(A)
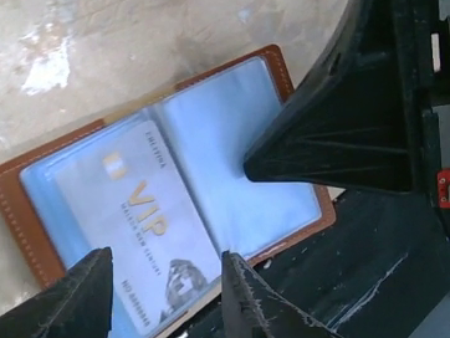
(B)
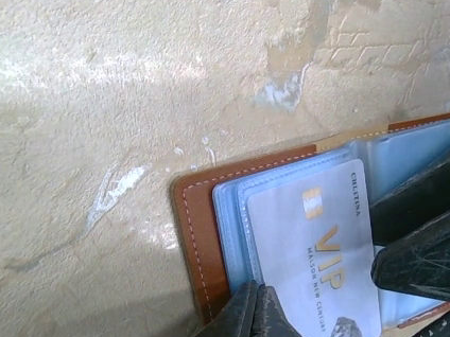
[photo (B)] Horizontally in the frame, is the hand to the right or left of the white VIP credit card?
Left.

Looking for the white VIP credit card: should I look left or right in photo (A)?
Left.

